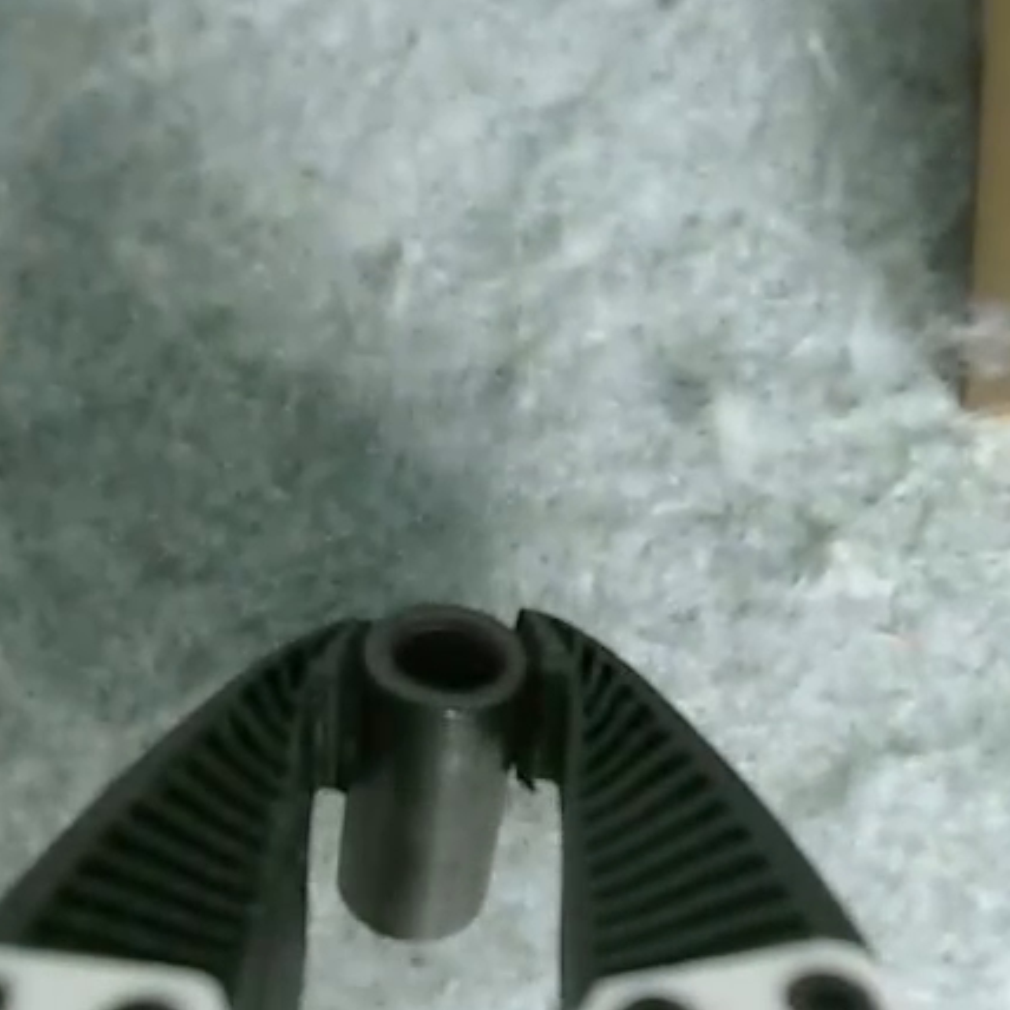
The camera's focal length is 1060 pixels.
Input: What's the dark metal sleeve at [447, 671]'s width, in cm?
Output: 1.6 cm
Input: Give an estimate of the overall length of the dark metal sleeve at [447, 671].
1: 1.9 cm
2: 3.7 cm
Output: 2
